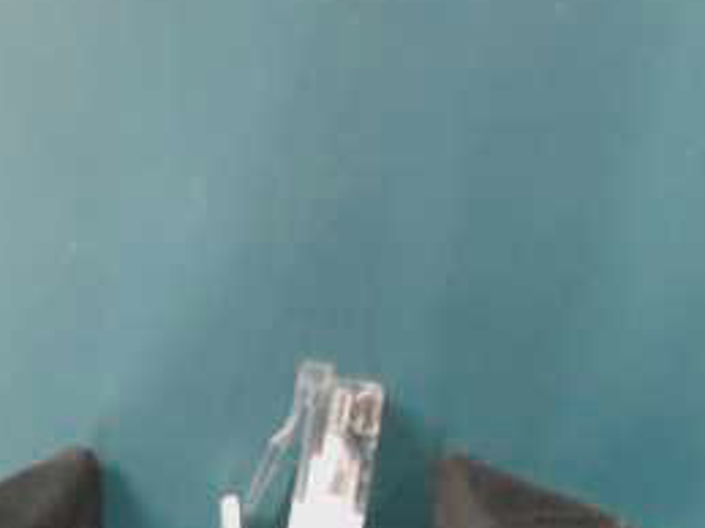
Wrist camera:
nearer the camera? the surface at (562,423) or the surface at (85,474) surface at (85,474)
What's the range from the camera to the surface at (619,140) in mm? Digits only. 167
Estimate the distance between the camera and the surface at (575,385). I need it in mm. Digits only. 166
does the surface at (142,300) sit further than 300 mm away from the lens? nope
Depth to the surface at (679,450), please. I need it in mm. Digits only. 167
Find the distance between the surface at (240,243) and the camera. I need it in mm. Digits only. 165
